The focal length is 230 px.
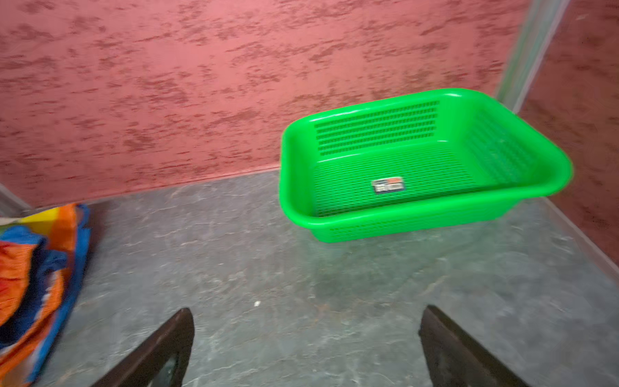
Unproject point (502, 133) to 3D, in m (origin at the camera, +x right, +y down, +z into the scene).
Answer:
(0.304, -0.090, 0.374)

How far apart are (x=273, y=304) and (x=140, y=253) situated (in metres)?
0.290

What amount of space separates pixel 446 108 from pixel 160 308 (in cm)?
59.7

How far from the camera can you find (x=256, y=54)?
39.5 centimetres

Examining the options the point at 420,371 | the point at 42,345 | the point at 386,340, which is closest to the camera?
the point at 420,371

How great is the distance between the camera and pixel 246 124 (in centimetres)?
48.2

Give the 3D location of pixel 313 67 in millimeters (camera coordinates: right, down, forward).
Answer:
(6, -214, 415)

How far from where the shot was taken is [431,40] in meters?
0.401

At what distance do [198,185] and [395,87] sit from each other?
473 millimetres

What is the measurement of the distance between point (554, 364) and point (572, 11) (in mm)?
447

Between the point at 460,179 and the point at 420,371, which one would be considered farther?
the point at 460,179

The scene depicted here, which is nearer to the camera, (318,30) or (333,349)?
(333,349)

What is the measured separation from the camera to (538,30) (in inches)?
15.03

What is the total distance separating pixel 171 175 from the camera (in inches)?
22.38

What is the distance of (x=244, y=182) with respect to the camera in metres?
0.520

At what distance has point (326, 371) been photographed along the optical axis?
0.273 meters

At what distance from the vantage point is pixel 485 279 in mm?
315
